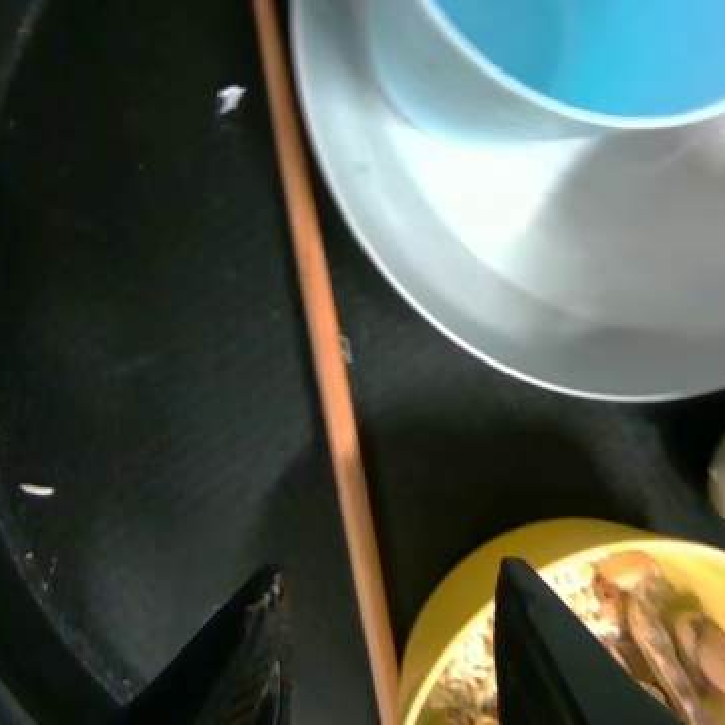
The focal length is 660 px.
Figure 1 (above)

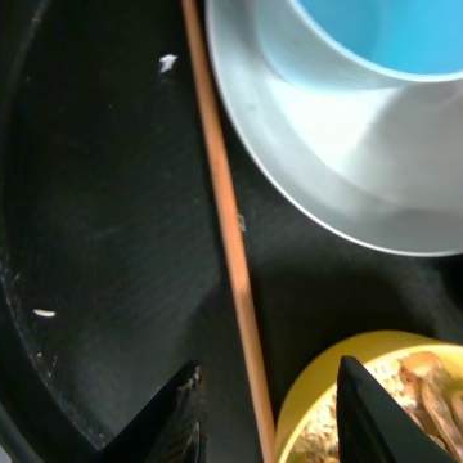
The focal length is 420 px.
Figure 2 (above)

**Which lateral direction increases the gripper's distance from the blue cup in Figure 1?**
Left

